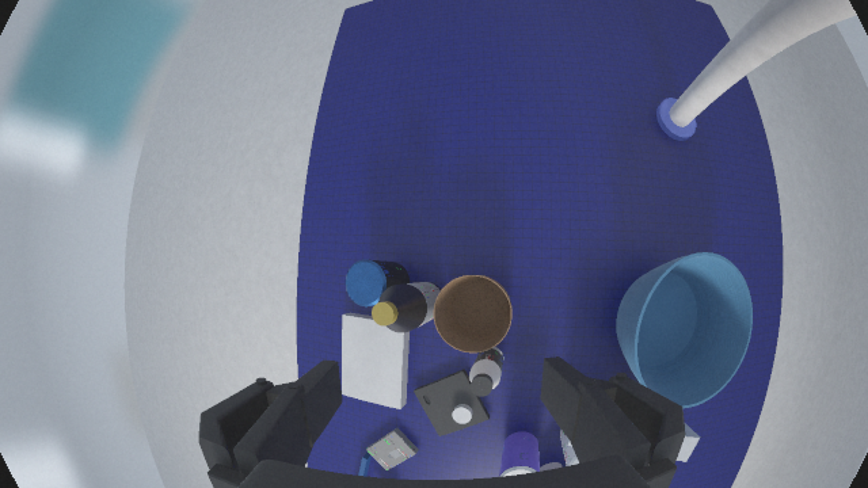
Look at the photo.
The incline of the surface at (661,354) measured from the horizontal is 0°.
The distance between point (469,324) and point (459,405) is 0.15 m.
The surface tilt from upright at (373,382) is 90°.
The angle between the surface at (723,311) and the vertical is 9°.
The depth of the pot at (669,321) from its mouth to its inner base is 0.14 m.
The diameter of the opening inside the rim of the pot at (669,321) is 0.21 m.
